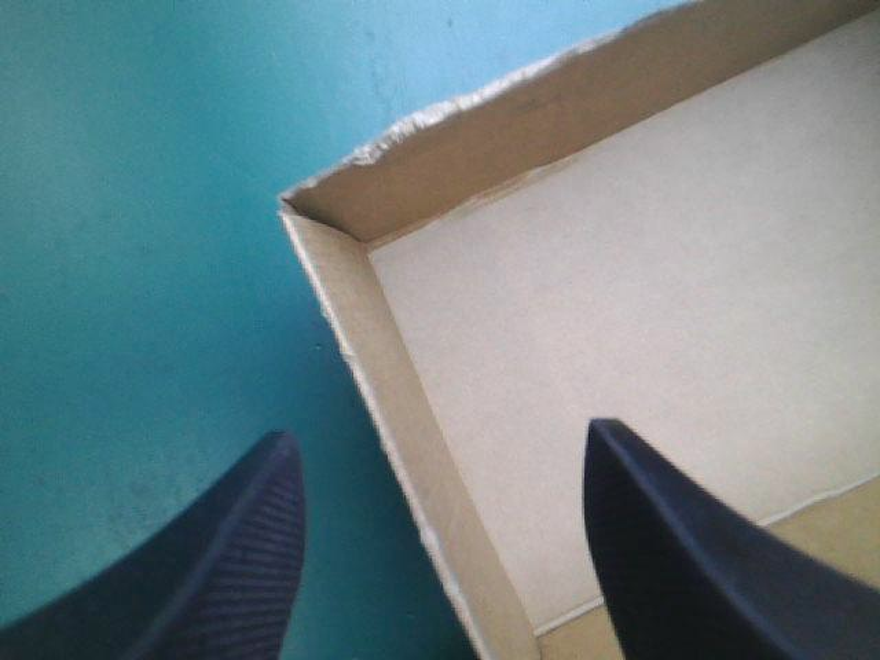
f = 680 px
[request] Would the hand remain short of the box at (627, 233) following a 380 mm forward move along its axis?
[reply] no
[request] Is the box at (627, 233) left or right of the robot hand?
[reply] right
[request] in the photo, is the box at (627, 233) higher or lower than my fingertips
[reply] higher
